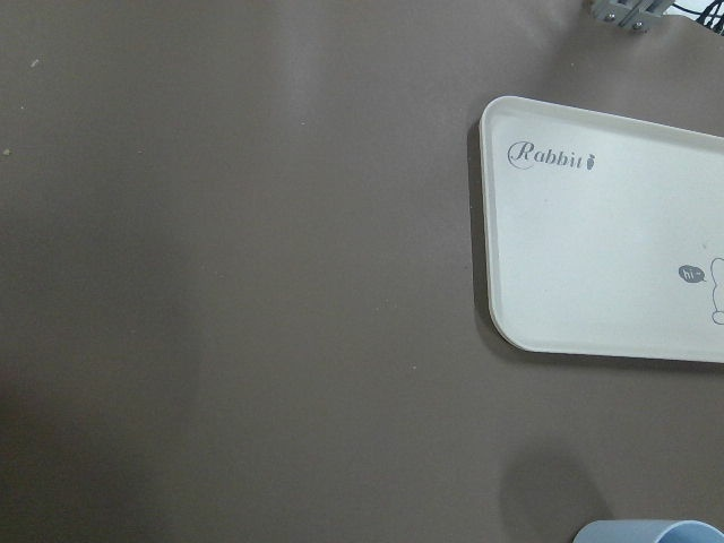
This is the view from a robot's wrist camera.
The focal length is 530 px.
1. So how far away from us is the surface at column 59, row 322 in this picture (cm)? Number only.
32.2
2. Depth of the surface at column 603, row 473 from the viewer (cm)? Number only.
38.5
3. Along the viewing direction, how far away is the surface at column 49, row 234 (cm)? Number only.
33.6
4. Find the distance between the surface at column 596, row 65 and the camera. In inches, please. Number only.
19.9
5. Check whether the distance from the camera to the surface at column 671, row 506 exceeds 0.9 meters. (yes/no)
no
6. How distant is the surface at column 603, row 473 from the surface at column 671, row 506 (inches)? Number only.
2.4
